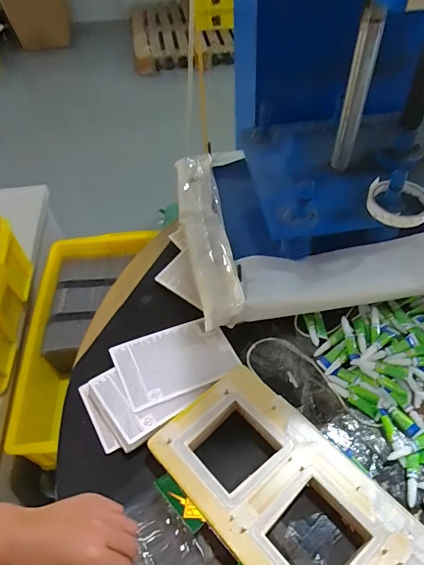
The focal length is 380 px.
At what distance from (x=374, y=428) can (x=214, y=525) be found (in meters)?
0.247

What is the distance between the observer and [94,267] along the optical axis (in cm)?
104.1

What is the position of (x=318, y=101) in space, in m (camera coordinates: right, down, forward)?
(0.255, -0.424, 0.952)

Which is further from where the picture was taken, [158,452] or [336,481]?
[158,452]

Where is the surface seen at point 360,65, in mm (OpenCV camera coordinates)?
(198, -283, 531)

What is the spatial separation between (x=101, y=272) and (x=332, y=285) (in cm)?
65.1

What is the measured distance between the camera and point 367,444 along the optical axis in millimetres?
481

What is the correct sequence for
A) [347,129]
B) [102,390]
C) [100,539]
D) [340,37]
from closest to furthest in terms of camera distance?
[100,539], [102,390], [347,129], [340,37]

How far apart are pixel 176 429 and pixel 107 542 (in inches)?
6.25

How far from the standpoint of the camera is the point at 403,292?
0.571 metres

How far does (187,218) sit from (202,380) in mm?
304

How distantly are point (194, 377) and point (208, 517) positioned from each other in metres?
0.186

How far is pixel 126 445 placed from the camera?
48.6cm

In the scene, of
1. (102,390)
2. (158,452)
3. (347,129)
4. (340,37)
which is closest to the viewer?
(158,452)

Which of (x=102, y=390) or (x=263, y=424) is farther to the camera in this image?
(x=102, y=390)

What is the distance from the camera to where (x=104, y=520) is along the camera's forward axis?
0.351 m

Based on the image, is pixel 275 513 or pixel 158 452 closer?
pixel 275 513

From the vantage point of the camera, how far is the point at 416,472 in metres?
0.446

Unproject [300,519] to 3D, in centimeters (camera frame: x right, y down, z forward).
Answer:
(10.7, 28.4, 42.5)

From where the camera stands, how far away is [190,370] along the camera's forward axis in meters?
0.550

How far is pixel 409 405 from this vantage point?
488 mm

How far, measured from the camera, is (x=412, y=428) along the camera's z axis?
0.473 meters

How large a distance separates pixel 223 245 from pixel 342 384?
27.2 cm
